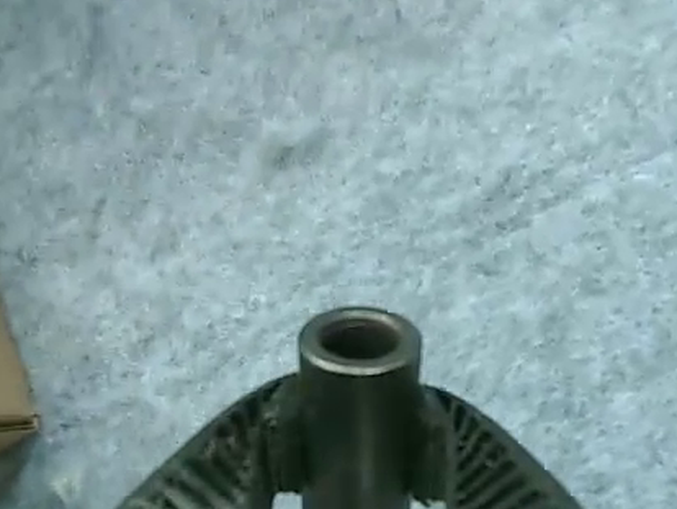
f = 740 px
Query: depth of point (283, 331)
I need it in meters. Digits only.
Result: 0.176
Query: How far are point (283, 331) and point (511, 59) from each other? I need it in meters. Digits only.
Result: 0.084
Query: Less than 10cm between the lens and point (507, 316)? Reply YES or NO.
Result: NO
